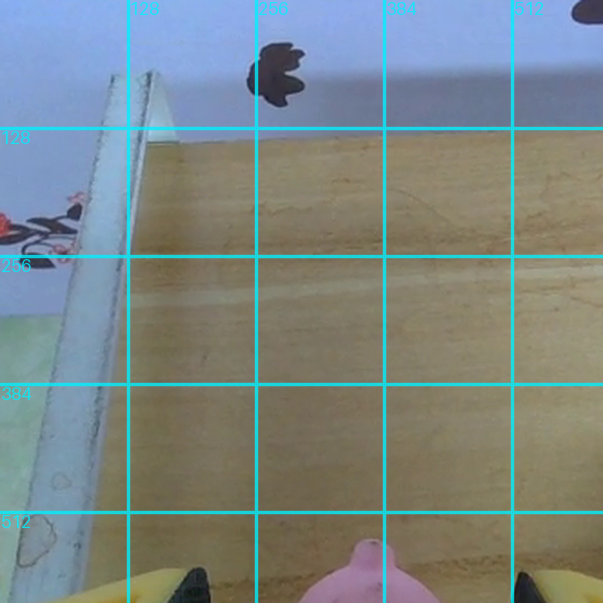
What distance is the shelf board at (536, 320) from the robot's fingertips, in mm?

approximately 96 millimetres

